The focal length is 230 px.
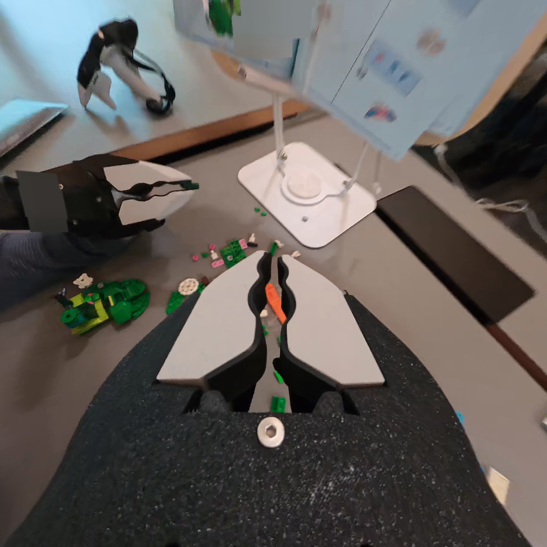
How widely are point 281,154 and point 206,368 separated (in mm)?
435

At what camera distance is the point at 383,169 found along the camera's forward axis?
45.4cm

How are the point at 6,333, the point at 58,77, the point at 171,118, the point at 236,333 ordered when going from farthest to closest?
the point at 58,77, the point at 171,118, the point at 6,333, the point at 236,333

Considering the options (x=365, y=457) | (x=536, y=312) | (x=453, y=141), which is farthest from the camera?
(x=453, y=141)

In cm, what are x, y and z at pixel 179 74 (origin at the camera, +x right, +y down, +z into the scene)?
(-21.0, -44.6, 51.4)

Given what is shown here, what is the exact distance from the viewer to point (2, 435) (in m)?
0.250

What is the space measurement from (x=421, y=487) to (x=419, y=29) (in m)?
0.304

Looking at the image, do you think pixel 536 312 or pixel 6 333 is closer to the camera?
pixel 6 333

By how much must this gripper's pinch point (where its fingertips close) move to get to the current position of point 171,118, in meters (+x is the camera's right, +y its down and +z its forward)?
(-0.194, -0.284, 0.293)

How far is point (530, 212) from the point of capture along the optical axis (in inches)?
53.23

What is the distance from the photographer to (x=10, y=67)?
0.516 m

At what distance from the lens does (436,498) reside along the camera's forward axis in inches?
1.61

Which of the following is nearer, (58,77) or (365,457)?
(365,457)

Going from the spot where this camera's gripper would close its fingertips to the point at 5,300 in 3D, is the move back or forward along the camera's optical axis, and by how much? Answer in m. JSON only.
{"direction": "forward", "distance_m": 0.160}

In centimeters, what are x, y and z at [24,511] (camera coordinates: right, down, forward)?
(-24.1, 23.0, 22.2)

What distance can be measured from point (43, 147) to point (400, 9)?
536 millimetres

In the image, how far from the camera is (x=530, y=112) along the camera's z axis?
4.291 feet

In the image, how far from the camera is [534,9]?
0.565ft

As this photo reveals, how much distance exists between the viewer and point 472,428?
0.860ft

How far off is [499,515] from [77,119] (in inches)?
25.73

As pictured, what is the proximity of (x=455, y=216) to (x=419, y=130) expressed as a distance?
0.815ft

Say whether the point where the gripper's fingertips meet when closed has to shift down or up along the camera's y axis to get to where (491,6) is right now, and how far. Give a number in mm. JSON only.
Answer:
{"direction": "up", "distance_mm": 196}

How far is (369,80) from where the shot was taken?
0.715 feet

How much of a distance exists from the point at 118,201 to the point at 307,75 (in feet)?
0.836

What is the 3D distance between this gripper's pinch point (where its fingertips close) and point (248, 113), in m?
0.438

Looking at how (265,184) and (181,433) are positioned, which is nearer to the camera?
(181,433)

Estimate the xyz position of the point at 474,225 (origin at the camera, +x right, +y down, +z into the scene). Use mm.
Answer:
(347, -83, 396)
